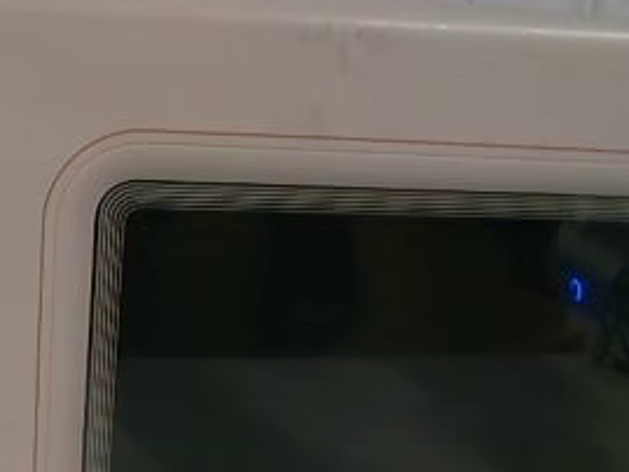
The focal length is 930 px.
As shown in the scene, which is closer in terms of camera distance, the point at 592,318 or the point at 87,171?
the point at 87,171

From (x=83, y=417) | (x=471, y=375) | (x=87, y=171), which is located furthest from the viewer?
(x=471, y=375)

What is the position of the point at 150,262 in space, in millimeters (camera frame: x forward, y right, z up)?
(273, -49, -8)

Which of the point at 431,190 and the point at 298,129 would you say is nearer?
the point at 298,129

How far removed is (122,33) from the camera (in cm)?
24.6

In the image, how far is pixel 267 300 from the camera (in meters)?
0.292

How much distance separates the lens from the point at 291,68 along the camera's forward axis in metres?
0.266

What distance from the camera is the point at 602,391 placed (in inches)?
13.69

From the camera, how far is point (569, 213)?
317mm

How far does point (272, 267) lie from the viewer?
28.9 cm

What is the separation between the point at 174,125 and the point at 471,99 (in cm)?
9.0

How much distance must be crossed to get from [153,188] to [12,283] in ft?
0.160

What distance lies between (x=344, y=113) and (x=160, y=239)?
0.065 m

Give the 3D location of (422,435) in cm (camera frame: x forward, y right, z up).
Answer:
(32.9, 3.6, -6.9)

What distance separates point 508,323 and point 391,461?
6.2 centimetres

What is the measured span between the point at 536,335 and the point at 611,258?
35 mm

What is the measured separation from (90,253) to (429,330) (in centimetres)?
11.8

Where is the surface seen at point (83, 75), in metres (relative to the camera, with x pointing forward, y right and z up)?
(0.246, -0.062, 0.043)

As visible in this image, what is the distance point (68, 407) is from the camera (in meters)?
0.276

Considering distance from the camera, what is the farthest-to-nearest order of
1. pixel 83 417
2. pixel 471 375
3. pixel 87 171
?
pixel 471 375
pixel 83 417
pixel 87 171

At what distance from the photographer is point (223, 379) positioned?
0.296 m

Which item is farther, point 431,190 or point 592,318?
point 592,318

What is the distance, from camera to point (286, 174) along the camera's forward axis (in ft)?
0.905
